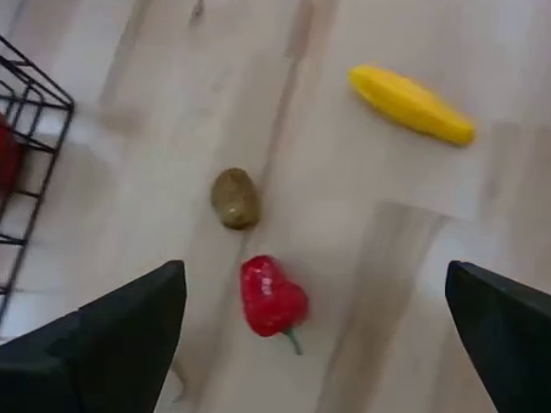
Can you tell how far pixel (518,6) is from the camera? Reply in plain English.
That's 18.3 cm.

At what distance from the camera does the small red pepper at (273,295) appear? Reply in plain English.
Close to 16.5 cm.

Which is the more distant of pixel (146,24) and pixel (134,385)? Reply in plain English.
Looks like pixel (146,24).

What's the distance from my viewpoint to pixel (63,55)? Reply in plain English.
I'd say 25.7 cm.

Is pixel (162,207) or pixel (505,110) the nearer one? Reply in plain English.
Should be pixel (505,110).

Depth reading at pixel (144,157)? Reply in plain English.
That's 22.3 cm.

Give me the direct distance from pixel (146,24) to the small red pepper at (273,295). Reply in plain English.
18.5 cm

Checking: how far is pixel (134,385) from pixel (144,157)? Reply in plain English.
roughly 16.5 cm

